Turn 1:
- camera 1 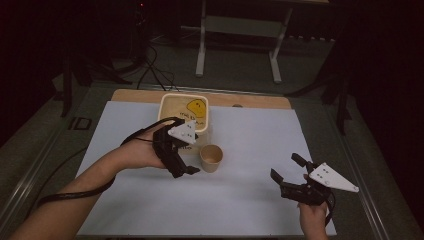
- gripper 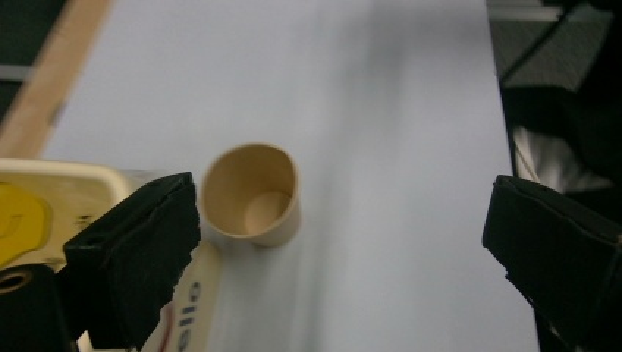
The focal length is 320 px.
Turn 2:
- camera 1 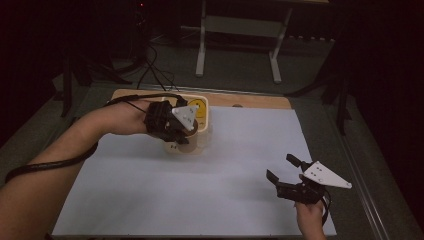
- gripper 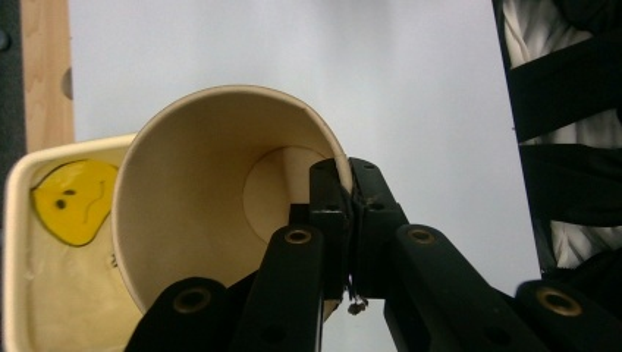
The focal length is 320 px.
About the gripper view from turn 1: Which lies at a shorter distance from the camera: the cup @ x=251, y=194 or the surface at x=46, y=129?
The cup @ x=251, y=194.

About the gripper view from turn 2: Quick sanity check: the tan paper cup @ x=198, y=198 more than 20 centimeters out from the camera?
Nope.

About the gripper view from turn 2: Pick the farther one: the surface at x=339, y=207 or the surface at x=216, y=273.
The surface at x=216, y=273.

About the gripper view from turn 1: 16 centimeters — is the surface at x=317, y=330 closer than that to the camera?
Nope.

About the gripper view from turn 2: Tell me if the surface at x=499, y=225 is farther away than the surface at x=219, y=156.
Yep.

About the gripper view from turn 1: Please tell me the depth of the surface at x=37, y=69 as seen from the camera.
Roughly 44.8 centimeters.

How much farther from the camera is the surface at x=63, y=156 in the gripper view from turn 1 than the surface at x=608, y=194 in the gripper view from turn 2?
8.3 centimeters.

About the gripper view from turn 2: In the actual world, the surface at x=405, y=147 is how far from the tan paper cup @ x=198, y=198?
Roughly 23.8 centimeters.

